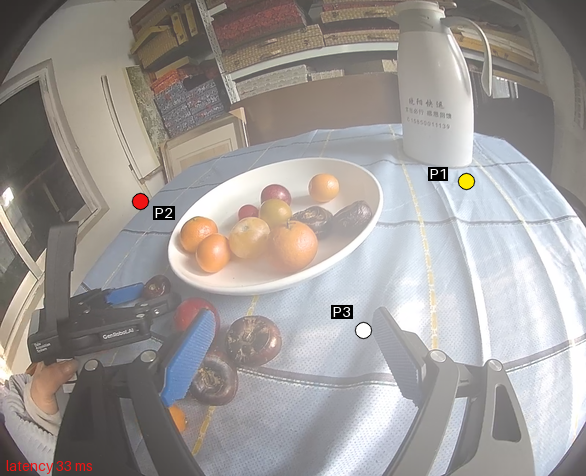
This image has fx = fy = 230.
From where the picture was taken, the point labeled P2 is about 119.3 cm away.
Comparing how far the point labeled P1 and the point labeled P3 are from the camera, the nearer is the point labeled P3.
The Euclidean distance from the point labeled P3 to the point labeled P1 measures 28.5 cm.
